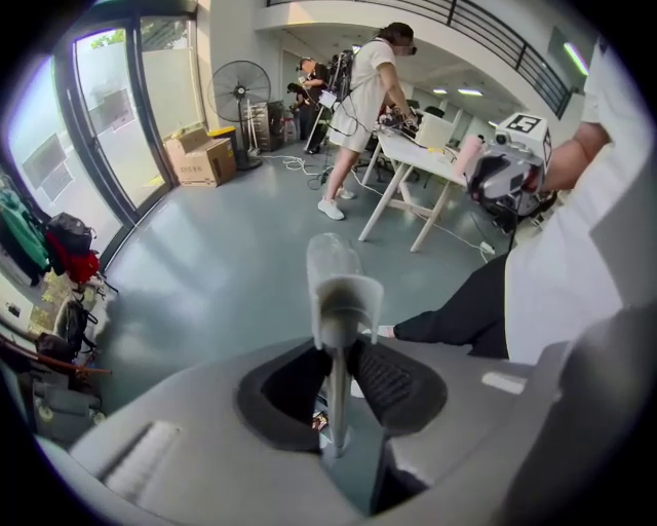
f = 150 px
Which is nearest the camera out of pixel column 282, row 323 and pixel column 197, row 257?

pixel column 282, row 323

Guess how far pixel column 302, row 127 is from the lens. I need it in centimeters. Just the number.

265.0

Taking 60 cm as the threshold, is pixel column 390, row 296 beyond it from the camera?

yes

Any idea how far pixel column 282, row 323 is from pixel column 302, row 127 in centimeters? Just the number.

372.0

I want the one farther from the camera, pixel column 436, row 296 or pixel column 431, row 178.

pixel column 431, row 178

